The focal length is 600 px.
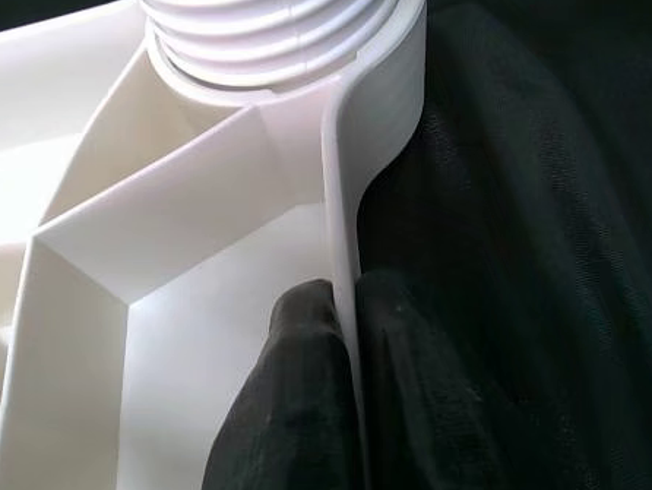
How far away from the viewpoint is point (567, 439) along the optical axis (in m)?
0.10

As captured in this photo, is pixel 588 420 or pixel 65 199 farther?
pixel 65 199

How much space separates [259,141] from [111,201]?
0.108 ft

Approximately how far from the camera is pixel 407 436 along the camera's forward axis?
6.1cm

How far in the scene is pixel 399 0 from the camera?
10.8 cm

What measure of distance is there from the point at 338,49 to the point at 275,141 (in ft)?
0.08

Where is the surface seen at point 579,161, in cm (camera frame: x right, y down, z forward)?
(5.3, -1.7, 12.7)

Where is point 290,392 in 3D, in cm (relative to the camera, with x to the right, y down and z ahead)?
(-0.4, 1.6, 6.3)

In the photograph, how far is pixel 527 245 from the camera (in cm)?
12.2

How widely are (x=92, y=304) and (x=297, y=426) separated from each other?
0.302 feet

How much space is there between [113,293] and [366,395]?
0.303 feet

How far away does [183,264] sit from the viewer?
5.68 inches

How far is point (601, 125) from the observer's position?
0.13 metres

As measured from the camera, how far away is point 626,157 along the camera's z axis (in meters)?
0.12

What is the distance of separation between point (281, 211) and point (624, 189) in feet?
0.24

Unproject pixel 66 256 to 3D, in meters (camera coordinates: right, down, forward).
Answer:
(-0.058, 0.003, 0.129)

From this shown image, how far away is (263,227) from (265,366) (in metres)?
0.08

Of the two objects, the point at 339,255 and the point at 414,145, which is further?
the point at 414,145

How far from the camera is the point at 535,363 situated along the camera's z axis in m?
0.11

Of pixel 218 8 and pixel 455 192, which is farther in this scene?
pixel 455 192

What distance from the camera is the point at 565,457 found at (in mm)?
103
